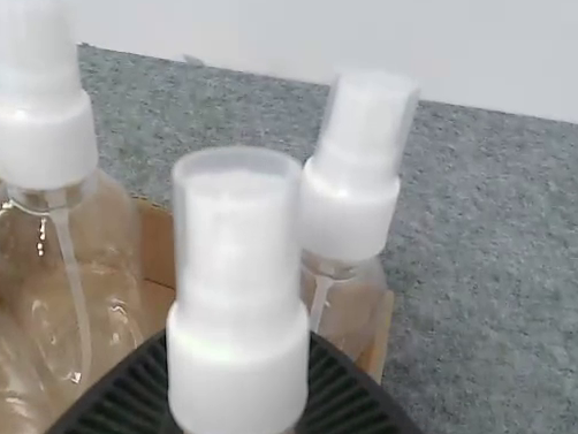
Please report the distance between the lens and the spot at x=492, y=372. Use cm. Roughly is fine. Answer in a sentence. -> Seen from the camera, the spot at x=492, y=372 lies at a depth of 26 centimetres.
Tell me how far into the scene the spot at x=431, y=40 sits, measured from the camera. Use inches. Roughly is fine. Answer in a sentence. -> The camera sees the spot at x=431, y=40 at a depth of 16 inches.
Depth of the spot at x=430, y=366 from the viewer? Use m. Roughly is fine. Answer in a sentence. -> Seen from the camera, the spot at x=430, y=366 lies at a depth of 0.25 metres.
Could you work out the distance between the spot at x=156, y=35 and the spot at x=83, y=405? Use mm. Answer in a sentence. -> Measured in 3D, the distance from the spot at x=156, y=35 to the spot at x=83, y=405 is 405 millimetres.
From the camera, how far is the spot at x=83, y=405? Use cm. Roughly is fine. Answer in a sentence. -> In this image, the depth of the spot at x=83, y=405 is roughly 9 centimetres.
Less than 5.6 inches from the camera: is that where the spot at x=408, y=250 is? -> No.
